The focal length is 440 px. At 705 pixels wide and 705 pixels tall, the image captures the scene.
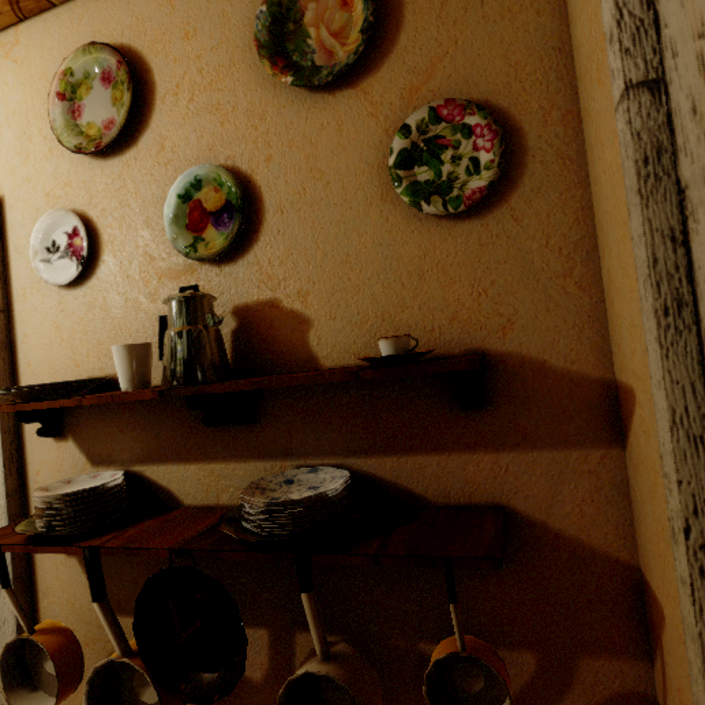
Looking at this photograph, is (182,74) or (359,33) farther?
(182,74)

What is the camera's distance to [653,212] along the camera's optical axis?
21.2 inches

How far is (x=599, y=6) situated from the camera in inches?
29.6

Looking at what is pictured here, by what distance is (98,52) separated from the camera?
1.47 m

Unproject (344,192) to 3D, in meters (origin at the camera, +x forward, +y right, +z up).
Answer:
(1.23, -0.02, 0.46)

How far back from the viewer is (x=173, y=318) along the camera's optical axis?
1207mm

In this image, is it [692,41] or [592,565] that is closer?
[692,41]

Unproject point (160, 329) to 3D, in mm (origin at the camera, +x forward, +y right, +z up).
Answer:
(1289, -547, 70)

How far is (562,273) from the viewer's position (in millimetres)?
1040

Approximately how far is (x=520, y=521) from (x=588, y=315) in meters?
0.54

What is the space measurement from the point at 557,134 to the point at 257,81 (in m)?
0.89

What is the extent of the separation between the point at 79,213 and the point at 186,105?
1.79ft

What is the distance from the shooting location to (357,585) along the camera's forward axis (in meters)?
1.26

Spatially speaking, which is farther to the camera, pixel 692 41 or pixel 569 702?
pixel 569 702

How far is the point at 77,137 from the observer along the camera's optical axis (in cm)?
152

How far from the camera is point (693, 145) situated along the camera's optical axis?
0.47 m

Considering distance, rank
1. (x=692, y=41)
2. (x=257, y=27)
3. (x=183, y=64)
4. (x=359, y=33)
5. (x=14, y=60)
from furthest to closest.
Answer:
(x=14, y=60)
(x=183, y=64)
(x=257, y=27)
(x=359, y=33)
(x=692, y=41)

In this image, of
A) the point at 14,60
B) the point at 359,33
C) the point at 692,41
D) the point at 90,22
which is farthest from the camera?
the point at 14,60

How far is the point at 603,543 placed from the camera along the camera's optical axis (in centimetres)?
104

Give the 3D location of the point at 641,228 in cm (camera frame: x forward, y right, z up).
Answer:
(55, 39, 17)

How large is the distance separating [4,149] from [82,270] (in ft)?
1.98

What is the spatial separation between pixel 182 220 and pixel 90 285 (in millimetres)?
442

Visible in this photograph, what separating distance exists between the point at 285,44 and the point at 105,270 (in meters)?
0.94
